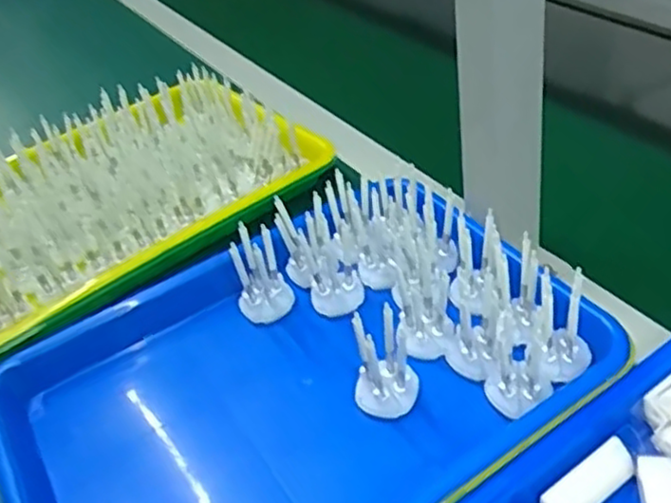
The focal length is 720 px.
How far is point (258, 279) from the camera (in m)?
0.472
